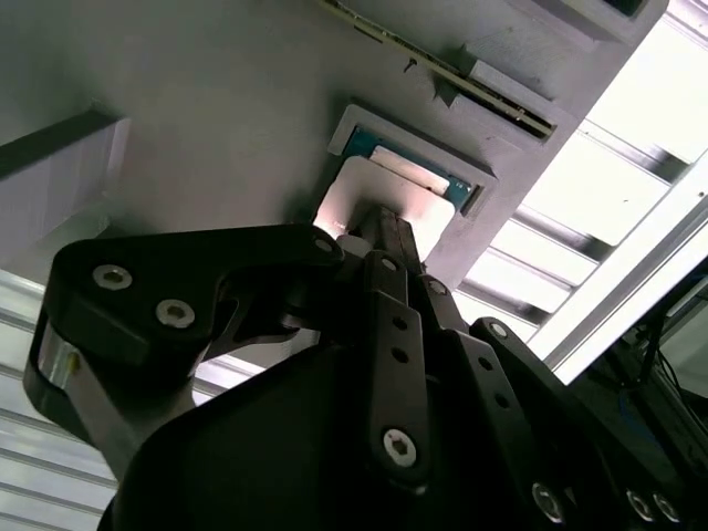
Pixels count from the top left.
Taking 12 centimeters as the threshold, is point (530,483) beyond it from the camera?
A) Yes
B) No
B)
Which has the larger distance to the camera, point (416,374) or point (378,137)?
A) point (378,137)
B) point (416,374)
A)
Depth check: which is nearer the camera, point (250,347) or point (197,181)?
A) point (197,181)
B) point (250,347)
A)
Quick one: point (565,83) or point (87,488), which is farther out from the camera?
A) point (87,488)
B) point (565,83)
A)
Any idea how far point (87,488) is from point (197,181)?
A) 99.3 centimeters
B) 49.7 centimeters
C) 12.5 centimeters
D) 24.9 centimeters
D)
